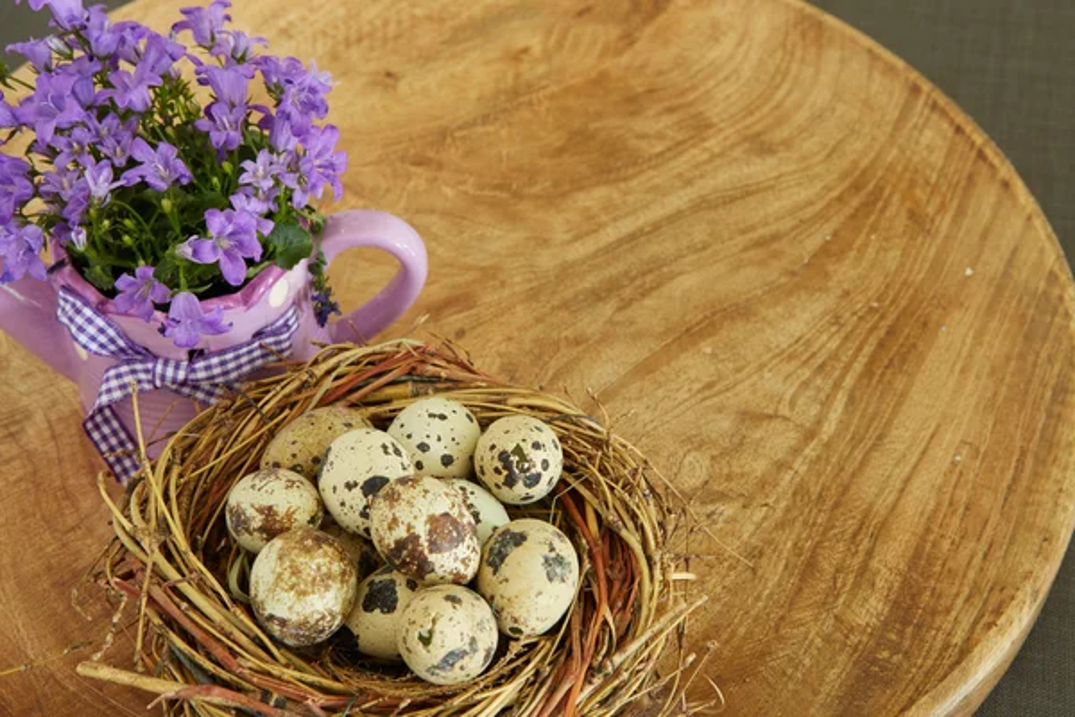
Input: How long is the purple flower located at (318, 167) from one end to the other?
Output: Measured end to end, the purple flower located at (318, 167) is approximately 2.5 centimeters.
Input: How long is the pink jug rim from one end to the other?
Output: Measured end to end, the pink jug rim is approximately 7.3 centimeters.
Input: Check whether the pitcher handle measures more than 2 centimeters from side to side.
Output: Yep.
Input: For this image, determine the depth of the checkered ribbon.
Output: The checkered ribbon lies at roughly 57.6 centimeters from the camera.
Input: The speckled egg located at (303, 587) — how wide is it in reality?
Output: Measured across, the speckled egg located at (303, 587) comes to 2.9 centimeters.
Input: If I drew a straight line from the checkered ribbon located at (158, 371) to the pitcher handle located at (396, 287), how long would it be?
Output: Going straight from the checkered ribbon located at (158, 371) to the pitcher handle located at (396, 287) covers 8.6 centimeters.
